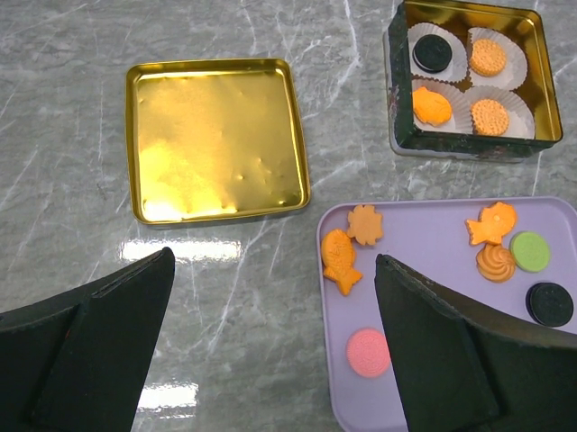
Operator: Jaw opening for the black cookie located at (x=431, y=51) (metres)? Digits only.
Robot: 0.045
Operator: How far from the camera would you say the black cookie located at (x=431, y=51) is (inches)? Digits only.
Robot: 16.4
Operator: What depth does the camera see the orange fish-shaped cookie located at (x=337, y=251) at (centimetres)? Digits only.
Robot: 33.9
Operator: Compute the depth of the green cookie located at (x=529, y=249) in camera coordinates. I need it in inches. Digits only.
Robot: 14.9
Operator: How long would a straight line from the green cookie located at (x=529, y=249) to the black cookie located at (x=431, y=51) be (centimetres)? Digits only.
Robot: 25.3
